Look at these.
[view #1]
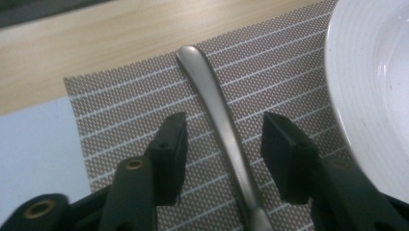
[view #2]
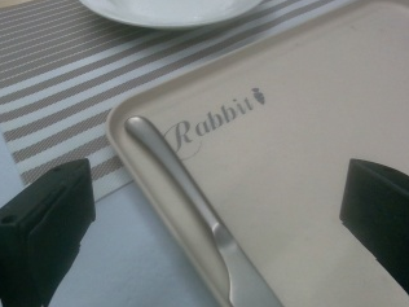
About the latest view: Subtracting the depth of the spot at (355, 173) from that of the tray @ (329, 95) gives 16 cm.
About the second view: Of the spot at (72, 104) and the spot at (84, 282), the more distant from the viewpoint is the spot at (72, 104).
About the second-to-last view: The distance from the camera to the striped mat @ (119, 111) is 12 cm.
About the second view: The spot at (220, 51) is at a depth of 28 cm.
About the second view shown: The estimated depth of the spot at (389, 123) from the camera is 23 cm.
